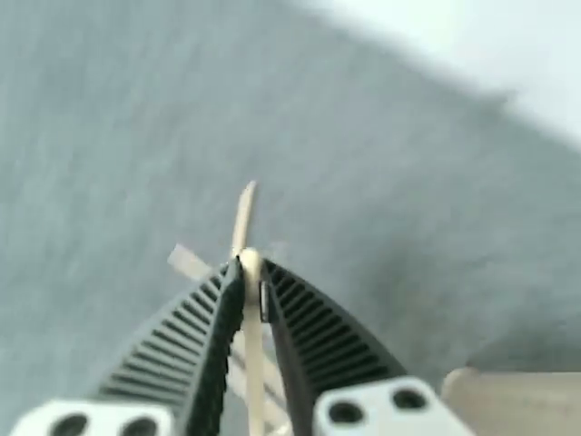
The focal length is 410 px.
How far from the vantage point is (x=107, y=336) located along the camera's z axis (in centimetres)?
28.6

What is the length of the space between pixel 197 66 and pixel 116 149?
0.087 metres

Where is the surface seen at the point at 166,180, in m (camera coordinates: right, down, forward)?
(-0.085, -0.025, 0.303)

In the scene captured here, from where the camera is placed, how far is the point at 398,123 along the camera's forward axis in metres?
0.332

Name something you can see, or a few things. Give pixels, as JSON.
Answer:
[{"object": "basket", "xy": [508, 400]}]

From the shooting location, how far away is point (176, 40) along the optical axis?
31.4 cm

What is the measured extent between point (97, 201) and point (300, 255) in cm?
15.1

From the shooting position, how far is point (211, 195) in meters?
0.305

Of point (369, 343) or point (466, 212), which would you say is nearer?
point (369, 343)

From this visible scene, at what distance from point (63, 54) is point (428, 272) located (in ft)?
1.038

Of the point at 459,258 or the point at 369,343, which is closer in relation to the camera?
the point at 369,343

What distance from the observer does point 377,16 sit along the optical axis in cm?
34.2

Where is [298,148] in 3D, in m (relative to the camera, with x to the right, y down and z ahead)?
(0.012, -0.051, 0.317)

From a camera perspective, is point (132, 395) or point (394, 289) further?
point (394, 289)

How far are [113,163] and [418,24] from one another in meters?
0.270

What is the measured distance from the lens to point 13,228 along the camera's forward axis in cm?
28.7

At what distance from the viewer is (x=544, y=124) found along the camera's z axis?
353mm

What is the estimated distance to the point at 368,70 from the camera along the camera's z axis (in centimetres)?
33.4
